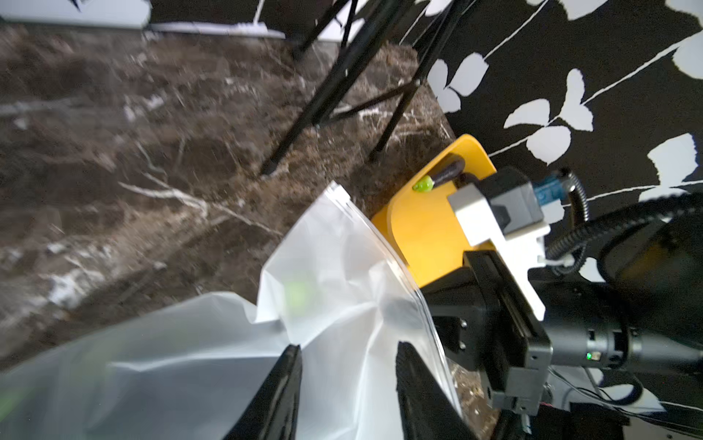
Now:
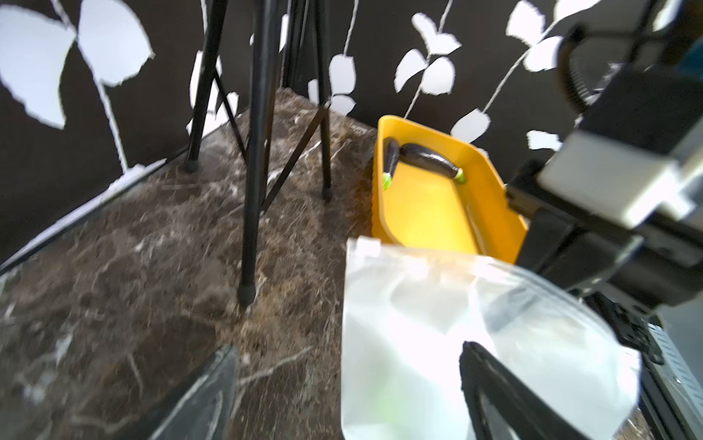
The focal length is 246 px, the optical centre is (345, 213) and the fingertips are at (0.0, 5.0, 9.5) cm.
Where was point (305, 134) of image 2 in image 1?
[387, 93]
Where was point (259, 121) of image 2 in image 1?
[349, 54]
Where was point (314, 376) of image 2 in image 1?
[270, 250]
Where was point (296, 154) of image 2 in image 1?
[368, 102]
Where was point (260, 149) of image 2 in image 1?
[337, 75]
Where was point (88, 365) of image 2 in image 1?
[161, 124]
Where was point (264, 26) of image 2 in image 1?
out of view
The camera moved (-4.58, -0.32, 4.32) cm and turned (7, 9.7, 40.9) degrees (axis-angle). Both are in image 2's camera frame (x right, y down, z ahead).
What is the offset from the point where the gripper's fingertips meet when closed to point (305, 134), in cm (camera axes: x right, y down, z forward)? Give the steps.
Same point in image 1: (387, 93)
Lens distortion: small, but non-square pixels can throw off triangulation
Depth ≈ 29.0 cm
Right of the camera ≈ -4.6 cm
Down from the camera ≈ -8.7 cm
From the fingertips = (right, down, depth) - fingertips = (-4.6, -8.7, 29.0) - (0.0, 5.0, 9.5) = (-4.6, -13.7, 19.5) cm
Between the fingers? no
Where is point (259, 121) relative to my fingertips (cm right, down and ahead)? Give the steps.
Same point in image 1: (349, 54)
Lens distortion: small, but non-square pixels can throw off triangulation
Depth ≈ 18.3 cm
Right of the camera ≈ -6.4 cm
Down from the camera ≈ -6.4 cm
From the fingertips = (right, down, depth) - fingertips = (-6.4, -6.4, 18.3) - (0.0, 5.0, 9.5) = (-6.4, -11.4, 8.8) cm
Between the fingers? no
